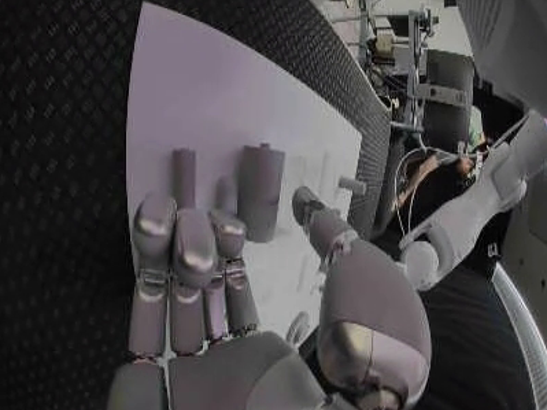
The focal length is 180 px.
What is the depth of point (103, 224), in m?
0.090
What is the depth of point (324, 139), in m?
0.229
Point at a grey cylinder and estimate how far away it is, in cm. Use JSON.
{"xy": [259, 173], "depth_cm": 13.2}
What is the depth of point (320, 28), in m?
0.175
